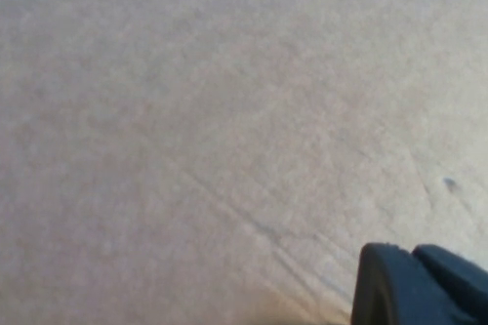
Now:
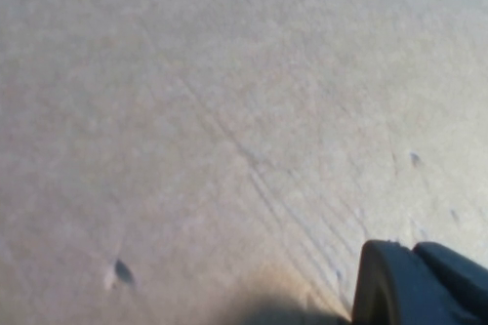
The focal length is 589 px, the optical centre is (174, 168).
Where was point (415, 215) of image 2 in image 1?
[461, 247]
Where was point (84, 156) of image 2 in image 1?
[103, 282]
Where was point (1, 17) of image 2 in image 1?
[5, 166]
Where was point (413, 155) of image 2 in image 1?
[447, 181]
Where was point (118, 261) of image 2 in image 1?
out of view
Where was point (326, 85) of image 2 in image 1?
[338, 133]
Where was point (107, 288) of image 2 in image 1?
out of view
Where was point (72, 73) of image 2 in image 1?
[80, 200]
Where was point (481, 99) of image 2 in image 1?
out of view
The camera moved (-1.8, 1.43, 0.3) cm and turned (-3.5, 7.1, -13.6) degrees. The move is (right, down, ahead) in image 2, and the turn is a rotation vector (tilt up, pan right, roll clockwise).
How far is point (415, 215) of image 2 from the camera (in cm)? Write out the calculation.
Match in image 1: (461, 247)
Lens distortion: small
With the camera's turn undone = (461, 247) rotated by (3.5, -7.1, 13.6) degrees = (353, 261)
Shift in x = 353 - 415 = -62 px
Pixels from centre = 353 - 174 = 179 px
Depth = (focal length * move right - pixels from centre * move ahead) / shift = (589 * (-1.8) - 179 * 0.3) / (-62) = (-1060.2 - 53.7) / (-62) = -1113.9 / (-62) = 18.0 cm
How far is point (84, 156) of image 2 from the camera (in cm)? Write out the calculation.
Match in image 1: (103, 282)
Lens distortion: small
With the camera's turn undone = (103, 282) rotated by (3.5, -7.1, 13.6) degrees = (8, 219)
Shift in x = 8 - 84 = -76 px
Pixels from centre = 8 - 174 = -166 px
Depth = (focal length * move right - pixels from centre * move ahead) / shift = (589 * (-1.8) - (-166) * 0.3) / (-76) = (-1060.2 - (-49.8)) / (-76) = -1010.4 / (-76) = 13.3 cm
